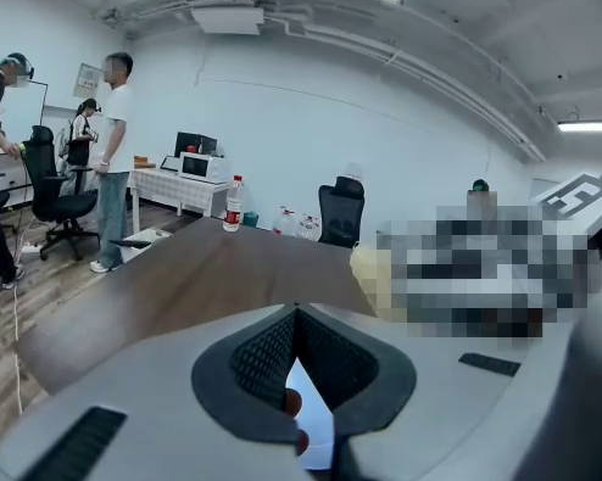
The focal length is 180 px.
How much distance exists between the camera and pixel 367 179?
2.79 metres

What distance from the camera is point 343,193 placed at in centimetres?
173.6

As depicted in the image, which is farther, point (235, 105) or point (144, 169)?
point (235, 105)

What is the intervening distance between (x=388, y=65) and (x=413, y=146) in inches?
56.35

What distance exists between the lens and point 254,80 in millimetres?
2257

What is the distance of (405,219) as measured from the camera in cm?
300.6

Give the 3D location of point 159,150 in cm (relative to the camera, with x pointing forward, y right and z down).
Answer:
(254.2, -255.6, -155.2)

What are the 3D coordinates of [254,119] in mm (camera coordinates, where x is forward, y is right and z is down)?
(2475, -737, -1889)

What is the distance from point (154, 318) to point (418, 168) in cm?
366.7

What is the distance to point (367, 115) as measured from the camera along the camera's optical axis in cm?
249.3

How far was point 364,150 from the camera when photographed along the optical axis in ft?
8.72

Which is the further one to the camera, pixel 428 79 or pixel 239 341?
pixel 428 79

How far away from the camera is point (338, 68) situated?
7.305 feet

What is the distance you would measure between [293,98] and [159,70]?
2734 millimetres

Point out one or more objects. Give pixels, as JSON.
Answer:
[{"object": "plate", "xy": [315, 419]}]

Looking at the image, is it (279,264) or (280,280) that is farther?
(279,264)

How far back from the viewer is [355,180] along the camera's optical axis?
1.74m

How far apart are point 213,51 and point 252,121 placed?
1607 millimetres
